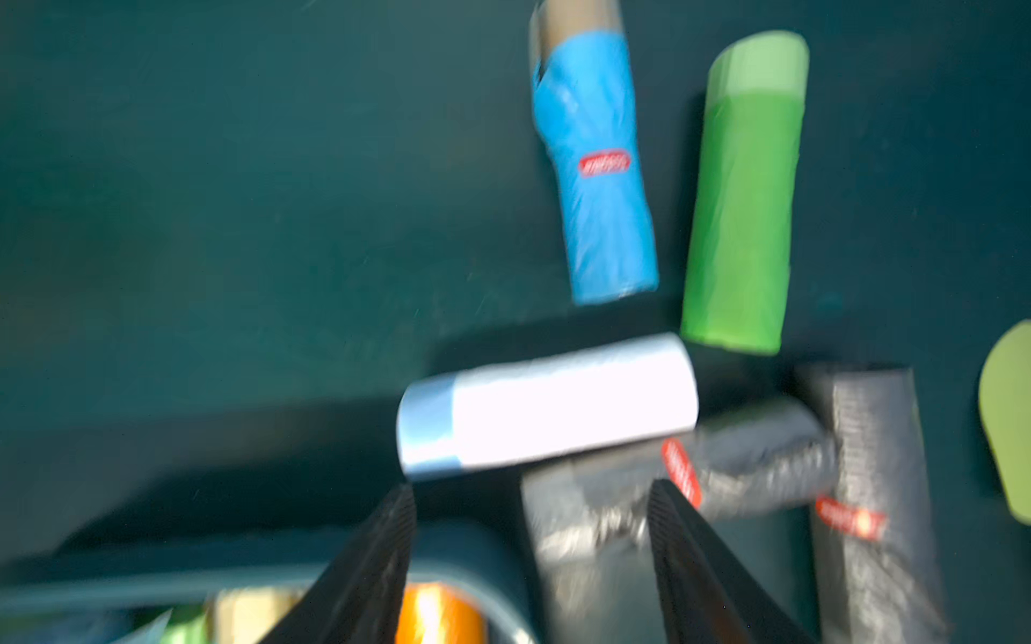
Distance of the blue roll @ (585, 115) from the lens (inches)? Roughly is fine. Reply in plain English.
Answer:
The depth of the blue roll @ (585, 115) is 7in.
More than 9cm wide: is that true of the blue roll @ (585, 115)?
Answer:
No
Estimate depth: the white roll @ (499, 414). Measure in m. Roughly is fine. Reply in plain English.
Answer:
The white roll @ (499, 414) has a depth from the camera of 0.18m.
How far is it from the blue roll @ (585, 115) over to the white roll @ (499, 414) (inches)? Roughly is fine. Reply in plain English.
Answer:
The blue roll @ (585, 115) and the white roll @ (499, 414) are 6in apart.
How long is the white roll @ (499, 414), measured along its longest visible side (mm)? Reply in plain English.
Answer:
In real life, the white roll @ (499, 414) is about 152mm long.
